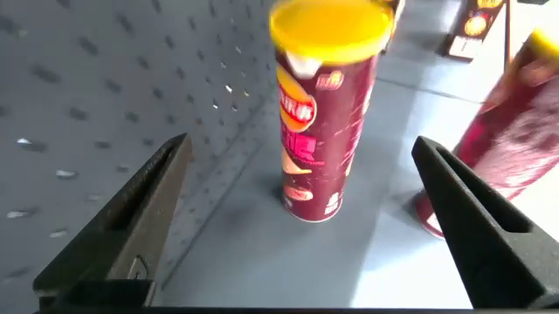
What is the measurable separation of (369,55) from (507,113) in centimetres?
10.5

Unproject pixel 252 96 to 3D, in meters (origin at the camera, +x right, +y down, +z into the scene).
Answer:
(-0.029, -0.070, 0.310)

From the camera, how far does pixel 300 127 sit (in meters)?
0.195

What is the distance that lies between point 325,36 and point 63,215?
16.8cm

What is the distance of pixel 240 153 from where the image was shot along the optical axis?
12.72 inches

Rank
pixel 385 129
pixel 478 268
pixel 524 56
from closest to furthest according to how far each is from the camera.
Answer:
1. pixel 478 268
2. pixel 524 56
3. pixel 385 129

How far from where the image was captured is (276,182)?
32.5 centimetres

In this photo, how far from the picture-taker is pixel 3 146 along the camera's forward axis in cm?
11.8

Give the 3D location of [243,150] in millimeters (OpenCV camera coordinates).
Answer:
(-41, -11, 328)

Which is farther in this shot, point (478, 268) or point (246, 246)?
point (246, 246)

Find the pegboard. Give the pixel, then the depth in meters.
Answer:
(105, 87), 0.152 meters

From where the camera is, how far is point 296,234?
0.290m

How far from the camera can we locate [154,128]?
7.66 inches

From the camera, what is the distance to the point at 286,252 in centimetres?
27.9

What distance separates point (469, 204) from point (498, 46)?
57.1cm

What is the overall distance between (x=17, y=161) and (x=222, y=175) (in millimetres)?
185

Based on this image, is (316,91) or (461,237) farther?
(316,91)

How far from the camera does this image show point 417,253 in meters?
0.273
